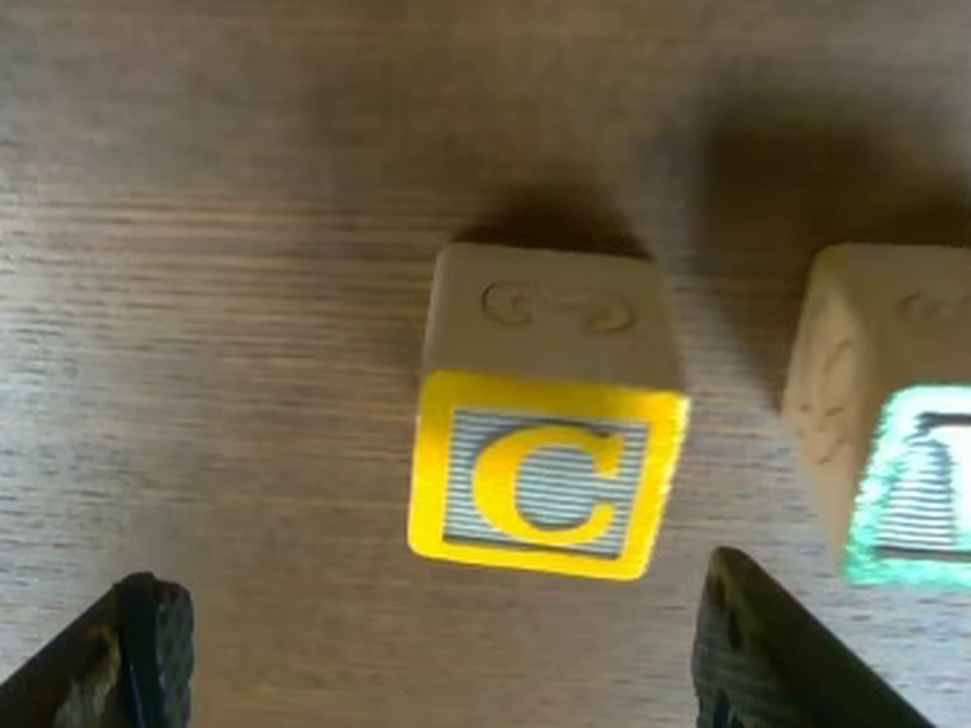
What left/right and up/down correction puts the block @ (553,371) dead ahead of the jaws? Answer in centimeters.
1.7 centimetres to the right, 1.8 centimetres up.
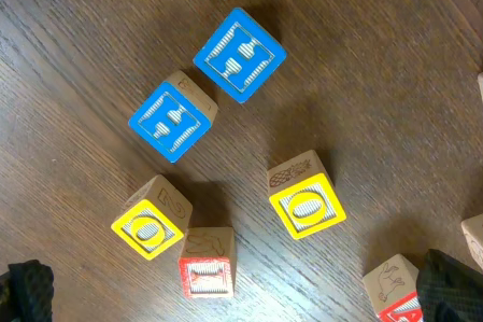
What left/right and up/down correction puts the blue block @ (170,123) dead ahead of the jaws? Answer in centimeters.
2.4 centimetres to the left, 1.3 centimetres up.
